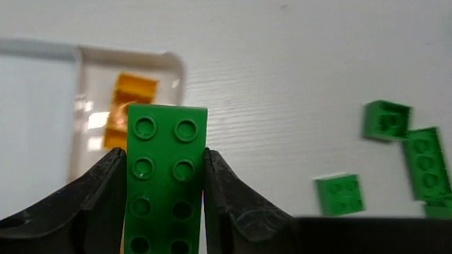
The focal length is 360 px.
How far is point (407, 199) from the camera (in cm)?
33.1
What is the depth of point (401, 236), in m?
0.032
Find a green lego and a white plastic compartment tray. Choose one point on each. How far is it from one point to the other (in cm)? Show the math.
Green lego: at (425, 160), depth: about 33.0 cm
White plastic compartment tray: at (18, 130), depth: about 30.2 cm
Gap in the image plane: about 36.4 cm
Depth gap = 33.0 - 30.2 = 2.8 cm
Total distance = sqrt(gap in the image plane^2 + depth gap^2) = sqrt(36.4^2 + 2.8^2) = 36.5 cm
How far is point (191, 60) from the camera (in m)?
0.329
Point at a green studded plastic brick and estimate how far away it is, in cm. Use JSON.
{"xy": [165, 139], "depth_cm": 13.8}
